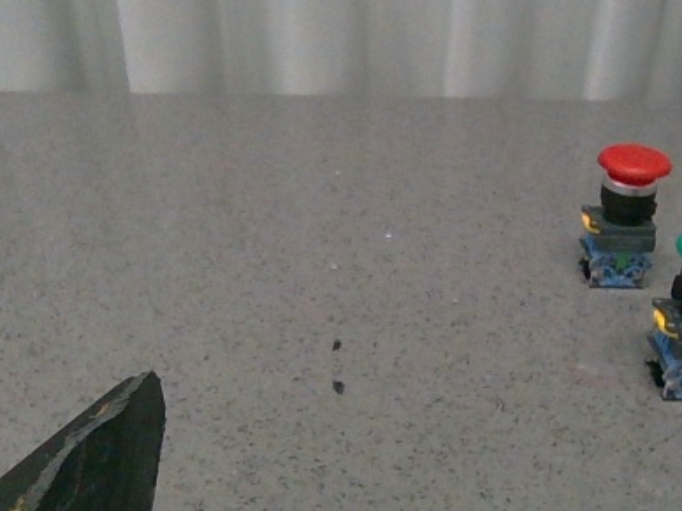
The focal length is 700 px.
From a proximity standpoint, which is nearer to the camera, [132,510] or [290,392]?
[132,510]

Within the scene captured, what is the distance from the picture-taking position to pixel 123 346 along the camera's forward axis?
0.363 m

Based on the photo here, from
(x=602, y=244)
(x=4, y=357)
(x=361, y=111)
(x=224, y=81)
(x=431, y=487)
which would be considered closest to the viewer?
(x=431, y=487)

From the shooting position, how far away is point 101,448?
0.269 feet

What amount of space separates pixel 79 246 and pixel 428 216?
228 millimetres

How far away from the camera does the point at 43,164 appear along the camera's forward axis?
1.888ft

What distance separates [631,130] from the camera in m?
0.626

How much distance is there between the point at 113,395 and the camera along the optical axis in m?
0.092

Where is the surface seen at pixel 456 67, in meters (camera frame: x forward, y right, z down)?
(0.692, 0.115, -0.188)

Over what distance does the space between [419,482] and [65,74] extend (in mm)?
634

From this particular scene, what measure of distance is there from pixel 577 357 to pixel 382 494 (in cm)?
13.0

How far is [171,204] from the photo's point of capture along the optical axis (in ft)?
1.656

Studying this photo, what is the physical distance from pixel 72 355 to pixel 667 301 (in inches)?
11.30

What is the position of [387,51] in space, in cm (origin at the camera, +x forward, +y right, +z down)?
(70.8, 4.8, -20.7)

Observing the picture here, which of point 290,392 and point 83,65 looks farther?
point 83,65

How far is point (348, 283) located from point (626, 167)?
16.6 centimetres

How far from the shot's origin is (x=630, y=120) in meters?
0.651

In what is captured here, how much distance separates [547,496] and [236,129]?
46.0 cm

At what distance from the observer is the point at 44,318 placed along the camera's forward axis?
1.270ft

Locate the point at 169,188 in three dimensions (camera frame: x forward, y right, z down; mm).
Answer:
(529, -127, -50)

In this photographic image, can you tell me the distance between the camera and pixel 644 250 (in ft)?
1.260

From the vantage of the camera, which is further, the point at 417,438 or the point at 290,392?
the point at 290,392

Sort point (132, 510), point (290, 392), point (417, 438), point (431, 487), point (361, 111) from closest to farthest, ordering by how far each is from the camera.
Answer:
point (132, 510)
point (431, 487)
point (417, 438)
point (290, 392)
point (361, 111)
